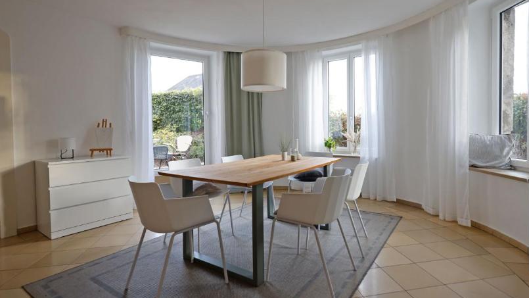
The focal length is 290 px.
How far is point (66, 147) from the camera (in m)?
3.31
